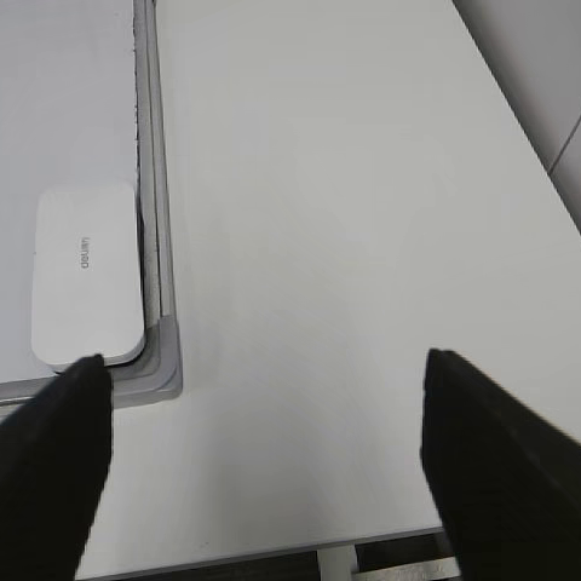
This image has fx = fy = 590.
Approach-axis distance from fingertips to the eraser, please.
8.9 inches
lateral offset of the eraser from the gripper fingers?
left 4.1 inches
